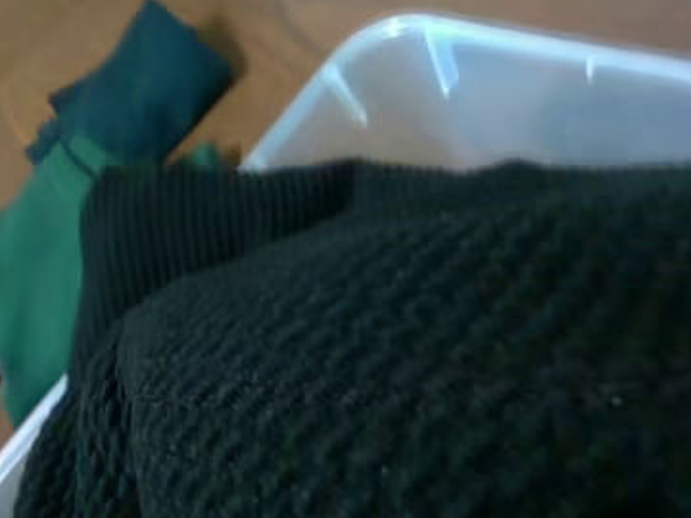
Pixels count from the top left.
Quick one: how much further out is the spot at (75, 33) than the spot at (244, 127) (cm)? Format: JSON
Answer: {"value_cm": 21.7}
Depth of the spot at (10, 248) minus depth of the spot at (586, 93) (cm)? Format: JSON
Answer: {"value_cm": 17.3}
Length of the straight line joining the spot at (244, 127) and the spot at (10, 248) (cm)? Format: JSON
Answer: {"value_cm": 18.2}
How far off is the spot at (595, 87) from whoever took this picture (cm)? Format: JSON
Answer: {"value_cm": 18.0}
